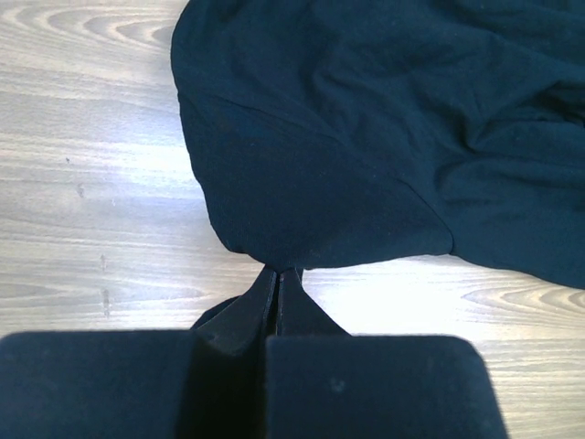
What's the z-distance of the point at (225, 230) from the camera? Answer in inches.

11.5 in

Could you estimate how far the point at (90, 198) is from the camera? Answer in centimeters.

28.8 cm

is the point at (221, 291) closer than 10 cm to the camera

no

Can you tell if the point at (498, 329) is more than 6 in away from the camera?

yes

